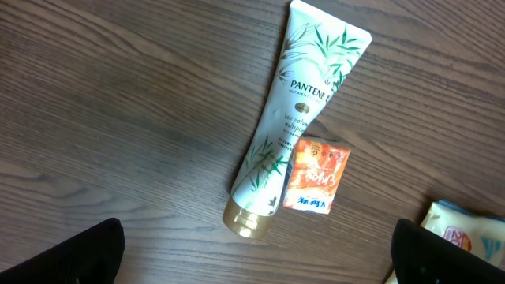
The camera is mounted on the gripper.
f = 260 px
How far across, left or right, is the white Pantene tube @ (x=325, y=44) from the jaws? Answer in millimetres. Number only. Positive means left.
-61
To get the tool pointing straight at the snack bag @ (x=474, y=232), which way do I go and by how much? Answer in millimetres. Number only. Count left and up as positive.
-290, -180
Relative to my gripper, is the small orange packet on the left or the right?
right
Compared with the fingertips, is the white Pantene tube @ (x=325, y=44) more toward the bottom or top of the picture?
top
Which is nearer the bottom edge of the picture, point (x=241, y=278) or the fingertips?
point (x=241, y=278)
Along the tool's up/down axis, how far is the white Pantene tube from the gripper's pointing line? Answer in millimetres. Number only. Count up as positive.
52
